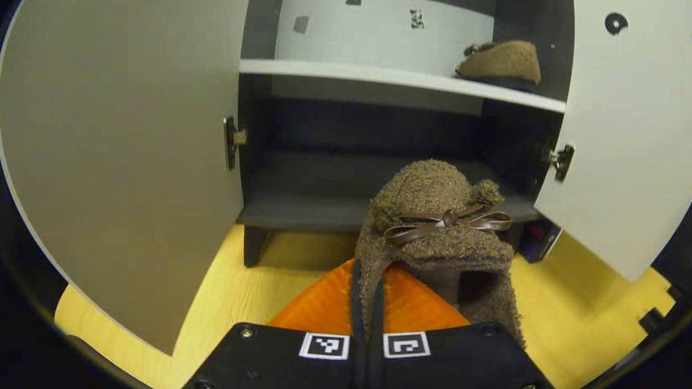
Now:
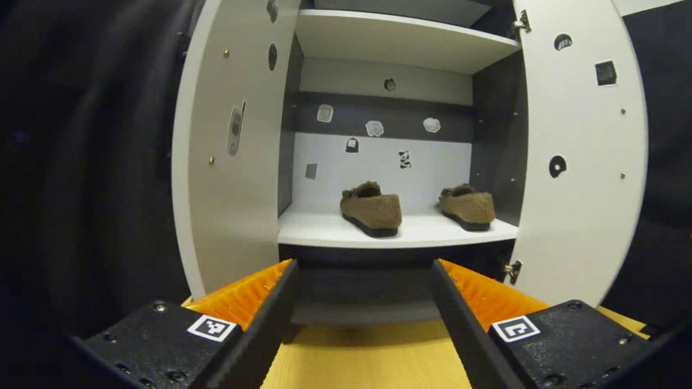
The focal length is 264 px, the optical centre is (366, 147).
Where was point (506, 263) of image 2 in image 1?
[550, 149]
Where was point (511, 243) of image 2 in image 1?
[557, 121]
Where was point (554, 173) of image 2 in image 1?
[613, 30]
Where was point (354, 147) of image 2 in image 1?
out of view
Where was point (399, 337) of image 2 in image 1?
hidden
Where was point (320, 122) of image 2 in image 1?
out of view
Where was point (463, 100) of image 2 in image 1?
out of view
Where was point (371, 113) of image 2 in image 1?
out of view
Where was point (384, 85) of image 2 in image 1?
out of view
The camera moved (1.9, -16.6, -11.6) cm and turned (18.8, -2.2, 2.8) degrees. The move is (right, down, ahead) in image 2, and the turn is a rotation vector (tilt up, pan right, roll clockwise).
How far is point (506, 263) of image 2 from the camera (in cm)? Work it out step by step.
Same point in image 1: (550, 149)
Lens distortion: too large to triangulate
Depth ≈ 43.5 cm
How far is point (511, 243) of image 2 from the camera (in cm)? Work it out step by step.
Same point in image 1: (557, 121)
Lens distortion: too large to triangulate
Depth ≈ 44.1 cm
